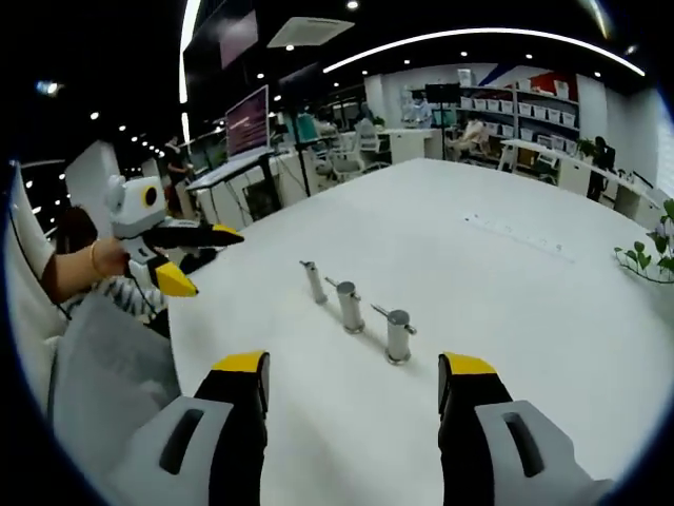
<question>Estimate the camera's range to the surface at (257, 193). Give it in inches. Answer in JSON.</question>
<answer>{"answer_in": 88.9}</answer>
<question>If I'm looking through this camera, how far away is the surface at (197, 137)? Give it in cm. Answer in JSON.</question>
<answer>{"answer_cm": 394.9}</answer>
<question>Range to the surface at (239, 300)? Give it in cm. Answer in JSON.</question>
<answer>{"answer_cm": 32.5}</answer>
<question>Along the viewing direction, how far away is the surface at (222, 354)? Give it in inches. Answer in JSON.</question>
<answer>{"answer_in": 9.4}</answer>
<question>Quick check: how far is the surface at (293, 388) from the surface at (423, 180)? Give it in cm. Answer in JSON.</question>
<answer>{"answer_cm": 71.0}</answer>
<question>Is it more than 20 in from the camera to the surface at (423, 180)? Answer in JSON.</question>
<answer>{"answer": true}</answer>
